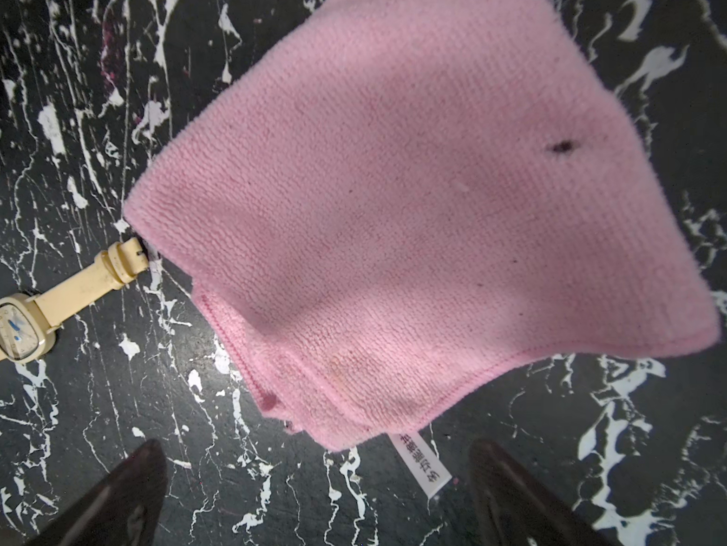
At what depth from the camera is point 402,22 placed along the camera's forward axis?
0.314 feet

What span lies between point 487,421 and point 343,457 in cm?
7.4

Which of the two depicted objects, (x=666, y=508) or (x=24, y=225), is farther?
(x=666, y=508)

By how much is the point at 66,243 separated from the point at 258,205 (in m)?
0.12

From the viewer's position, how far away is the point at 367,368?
0.14 metres

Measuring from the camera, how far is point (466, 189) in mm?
115

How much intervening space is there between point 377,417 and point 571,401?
0.09 metres

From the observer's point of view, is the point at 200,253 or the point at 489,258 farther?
the point at 489,258

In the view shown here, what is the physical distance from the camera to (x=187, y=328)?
15.0 cm

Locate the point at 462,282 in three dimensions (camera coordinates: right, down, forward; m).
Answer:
(0.038, 0.004, 0.129)

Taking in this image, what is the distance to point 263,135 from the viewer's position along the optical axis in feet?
0.33

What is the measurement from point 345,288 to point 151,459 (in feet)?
0.27

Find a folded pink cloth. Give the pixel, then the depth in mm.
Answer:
(417, 211), 120 mm

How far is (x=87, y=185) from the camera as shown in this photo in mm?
133

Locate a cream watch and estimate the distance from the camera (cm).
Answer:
(18, 327), 14.2 cm

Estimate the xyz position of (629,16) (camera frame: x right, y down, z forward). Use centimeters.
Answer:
(8.9, -8.1, 12.1)

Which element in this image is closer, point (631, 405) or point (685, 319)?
point (685, 319)

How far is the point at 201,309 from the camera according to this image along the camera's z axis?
0.14 meters

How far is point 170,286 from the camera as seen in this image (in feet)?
0.47
